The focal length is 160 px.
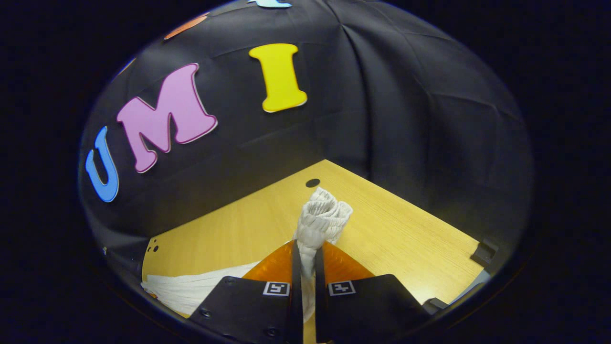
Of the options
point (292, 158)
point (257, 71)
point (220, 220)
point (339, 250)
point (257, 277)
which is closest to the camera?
point (257, 277)

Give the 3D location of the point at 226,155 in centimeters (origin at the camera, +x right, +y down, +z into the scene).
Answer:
(-28.4, -8.0, 48.6)

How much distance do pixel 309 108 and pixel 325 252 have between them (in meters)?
0.568

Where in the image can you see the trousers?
(321,217)

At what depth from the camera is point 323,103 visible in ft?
1.849

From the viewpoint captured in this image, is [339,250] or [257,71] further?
[257,71]

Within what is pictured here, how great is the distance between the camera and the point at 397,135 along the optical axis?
53.7cm

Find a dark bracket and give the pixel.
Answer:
(484, 250)

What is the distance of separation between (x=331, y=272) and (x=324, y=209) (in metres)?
0.088

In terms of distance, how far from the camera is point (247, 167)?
54.8 centimetres

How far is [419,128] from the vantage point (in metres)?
0.456

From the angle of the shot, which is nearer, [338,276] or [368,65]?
[338,276]

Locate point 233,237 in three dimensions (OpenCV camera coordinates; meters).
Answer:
(-0.215, 0.206, 0.380)

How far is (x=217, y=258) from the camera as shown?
12.21 inches

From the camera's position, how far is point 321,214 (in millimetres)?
163

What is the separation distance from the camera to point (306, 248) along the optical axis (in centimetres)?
12.6

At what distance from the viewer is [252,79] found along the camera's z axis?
0.391 m

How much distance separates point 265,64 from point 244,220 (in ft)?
1.968

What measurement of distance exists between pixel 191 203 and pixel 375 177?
0.858 metres
